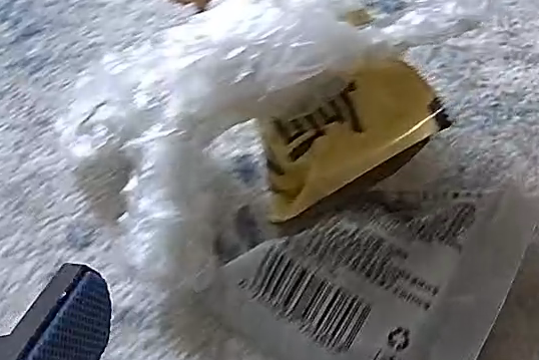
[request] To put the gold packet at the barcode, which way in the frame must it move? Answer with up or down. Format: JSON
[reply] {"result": "down"}
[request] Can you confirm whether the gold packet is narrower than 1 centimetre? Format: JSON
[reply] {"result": false}
